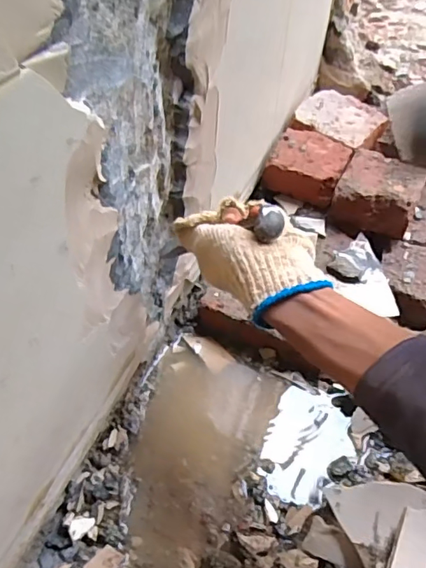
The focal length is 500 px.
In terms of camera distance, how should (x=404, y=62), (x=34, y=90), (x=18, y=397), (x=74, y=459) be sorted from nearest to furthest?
(x=34, y=90) < (x=18, y=397) < (x=74, y=459) < (x=404, y=62)

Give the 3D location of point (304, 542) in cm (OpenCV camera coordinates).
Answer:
(7.8, 22.3, 42.8)

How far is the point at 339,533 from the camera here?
1.404ft

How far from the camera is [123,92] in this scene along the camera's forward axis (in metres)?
0.35

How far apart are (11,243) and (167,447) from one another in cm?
32.1

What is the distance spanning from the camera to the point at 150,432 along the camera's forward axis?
20.63 inches

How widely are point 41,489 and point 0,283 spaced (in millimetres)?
200

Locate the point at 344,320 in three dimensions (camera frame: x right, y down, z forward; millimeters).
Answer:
(88, 25, 336)

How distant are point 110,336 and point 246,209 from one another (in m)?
0.15

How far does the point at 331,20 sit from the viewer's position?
2.703ft

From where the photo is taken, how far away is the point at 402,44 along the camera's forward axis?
3.629 feet

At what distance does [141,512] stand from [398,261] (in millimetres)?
434

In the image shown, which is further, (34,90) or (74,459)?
(74,459)

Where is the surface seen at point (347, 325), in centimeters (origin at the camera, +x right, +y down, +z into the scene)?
(8.9, 2.7, 33.2)

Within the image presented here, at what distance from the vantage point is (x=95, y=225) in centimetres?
34.4

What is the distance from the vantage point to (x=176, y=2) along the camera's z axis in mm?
370

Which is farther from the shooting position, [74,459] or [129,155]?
[74,459]

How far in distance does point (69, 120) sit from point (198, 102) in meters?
0.19

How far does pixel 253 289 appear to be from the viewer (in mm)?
362

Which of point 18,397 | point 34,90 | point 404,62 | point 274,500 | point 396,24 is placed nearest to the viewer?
point 34,90

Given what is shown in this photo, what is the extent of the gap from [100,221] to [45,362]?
10.2 centimetres

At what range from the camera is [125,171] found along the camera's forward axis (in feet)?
1.26
